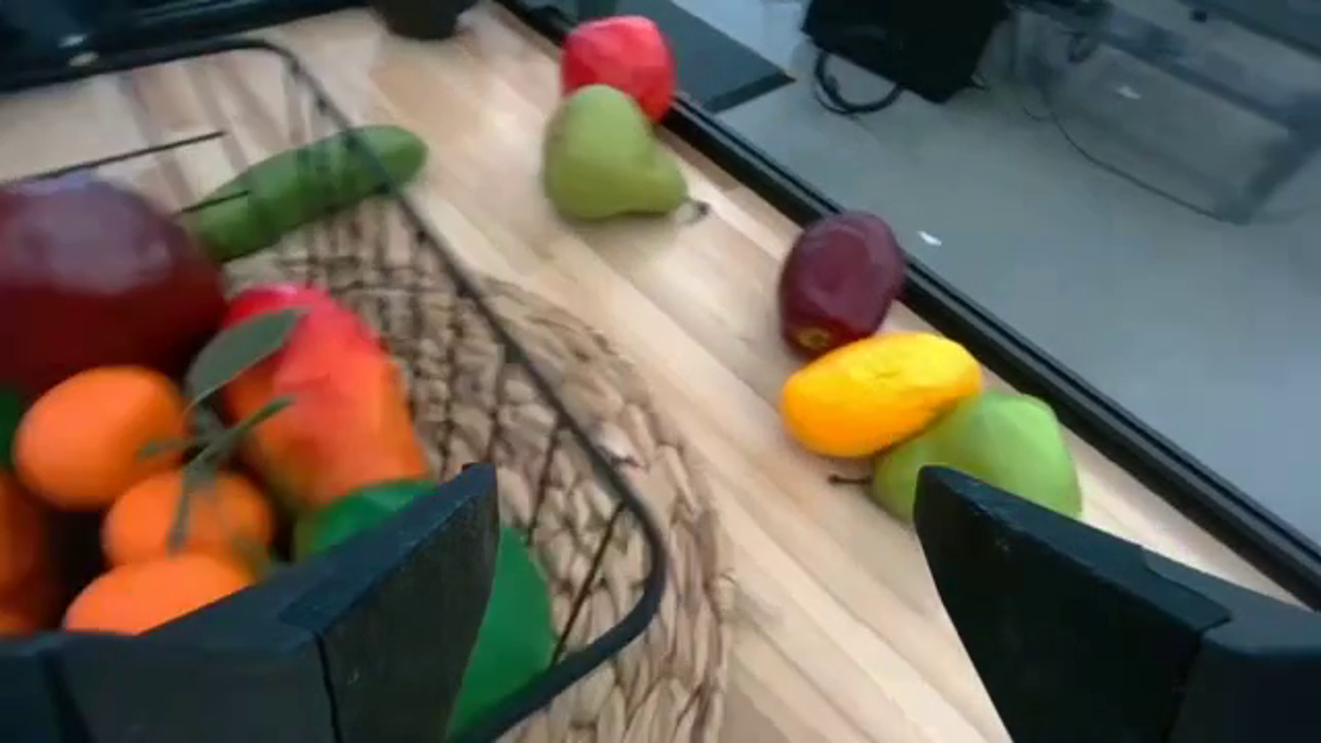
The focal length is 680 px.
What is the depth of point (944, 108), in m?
2.232
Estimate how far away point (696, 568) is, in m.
0.289
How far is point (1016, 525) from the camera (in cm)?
8.3
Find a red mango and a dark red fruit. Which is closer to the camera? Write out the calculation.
Red mango: pixel (337, 444), depth ≈ 22.8 cm
Dark red fruit: pixel (841, 275), depth ≈ 35.5 cm
Depths: 22.8 < 35.5
Answer: red mango
